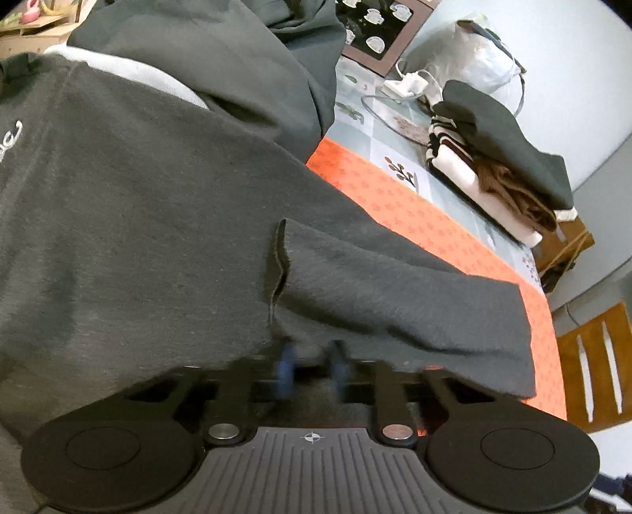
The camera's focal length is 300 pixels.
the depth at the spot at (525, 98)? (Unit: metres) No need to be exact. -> 0.76 metres
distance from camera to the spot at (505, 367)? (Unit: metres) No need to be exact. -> 0.23 metres
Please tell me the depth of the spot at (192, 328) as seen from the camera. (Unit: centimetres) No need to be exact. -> 13 centimetres
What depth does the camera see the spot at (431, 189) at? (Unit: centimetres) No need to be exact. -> 39 centimetres
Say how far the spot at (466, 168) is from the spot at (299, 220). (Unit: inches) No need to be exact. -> 13 inches
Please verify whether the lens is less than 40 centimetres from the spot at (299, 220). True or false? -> true
